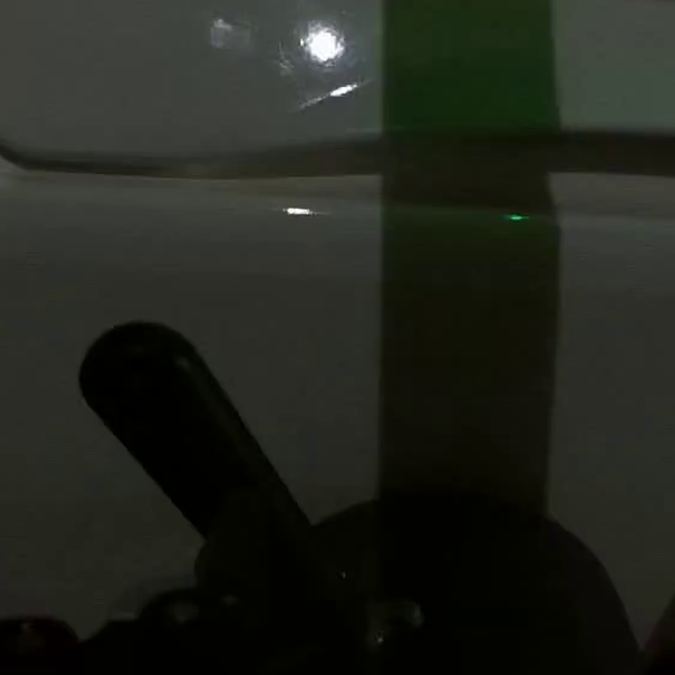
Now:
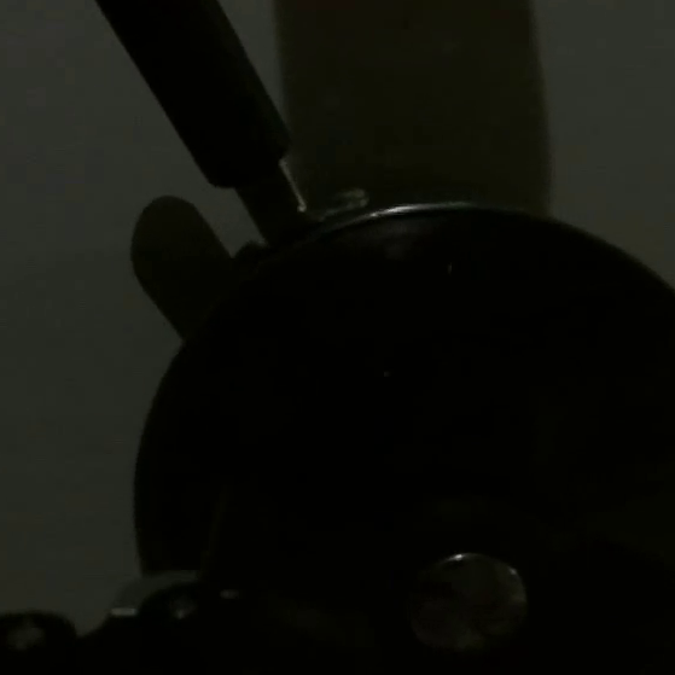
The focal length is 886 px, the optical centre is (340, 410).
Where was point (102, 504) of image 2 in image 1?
hidden
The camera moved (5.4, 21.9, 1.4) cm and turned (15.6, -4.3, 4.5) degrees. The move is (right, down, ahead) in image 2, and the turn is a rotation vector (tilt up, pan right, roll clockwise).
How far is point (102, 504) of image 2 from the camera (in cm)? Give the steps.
Match in image 1: hidden, so can't triangulate
Depth by eye: about 40.6 cm
